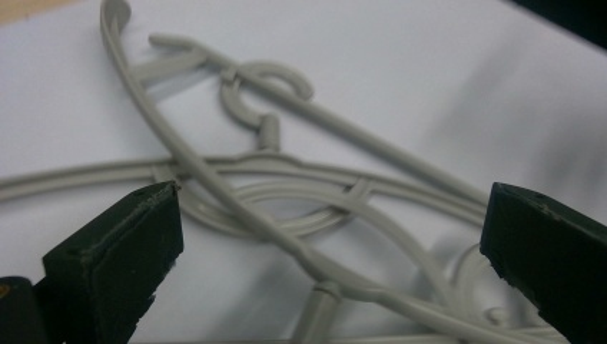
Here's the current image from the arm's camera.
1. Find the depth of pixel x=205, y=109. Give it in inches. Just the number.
8
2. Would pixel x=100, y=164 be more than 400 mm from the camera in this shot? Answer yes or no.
No
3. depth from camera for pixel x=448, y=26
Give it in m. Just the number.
0.32
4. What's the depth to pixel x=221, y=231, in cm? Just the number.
17
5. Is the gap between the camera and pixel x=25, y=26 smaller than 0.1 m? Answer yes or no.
No
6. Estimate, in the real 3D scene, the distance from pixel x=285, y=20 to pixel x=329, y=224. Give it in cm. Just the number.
19
